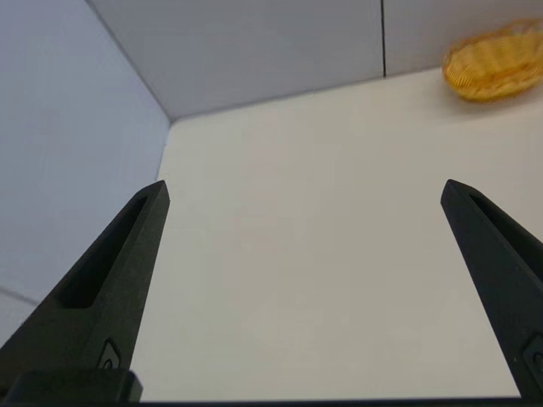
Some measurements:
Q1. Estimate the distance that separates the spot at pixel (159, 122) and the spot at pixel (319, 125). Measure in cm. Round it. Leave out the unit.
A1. 29

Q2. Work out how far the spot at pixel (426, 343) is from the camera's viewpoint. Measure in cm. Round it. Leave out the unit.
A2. 38

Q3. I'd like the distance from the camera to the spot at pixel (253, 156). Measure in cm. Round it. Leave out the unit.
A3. 61

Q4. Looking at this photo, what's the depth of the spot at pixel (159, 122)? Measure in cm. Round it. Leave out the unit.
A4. 67

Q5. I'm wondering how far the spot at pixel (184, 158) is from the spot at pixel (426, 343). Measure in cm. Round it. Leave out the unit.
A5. 48

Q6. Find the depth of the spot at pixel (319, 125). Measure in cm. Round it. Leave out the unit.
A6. 60

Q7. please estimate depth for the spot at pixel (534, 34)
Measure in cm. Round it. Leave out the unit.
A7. 53

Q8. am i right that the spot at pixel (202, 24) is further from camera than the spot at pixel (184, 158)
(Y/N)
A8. N.

